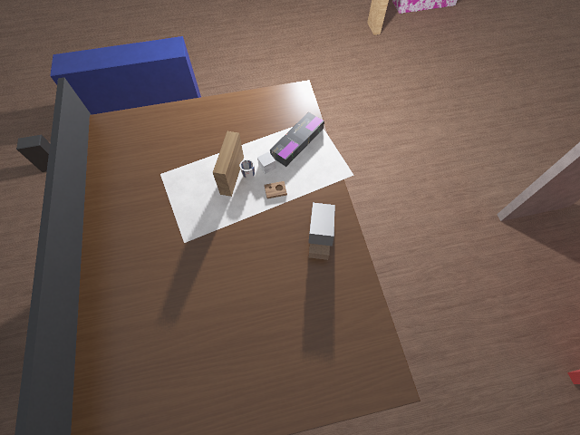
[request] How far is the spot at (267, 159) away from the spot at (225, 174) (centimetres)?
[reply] About 17.8 cm.
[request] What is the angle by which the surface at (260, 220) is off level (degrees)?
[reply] About 0°.
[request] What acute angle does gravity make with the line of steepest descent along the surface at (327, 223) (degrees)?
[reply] About 66°.
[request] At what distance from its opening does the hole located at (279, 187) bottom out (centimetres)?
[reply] About 0.7 cm.
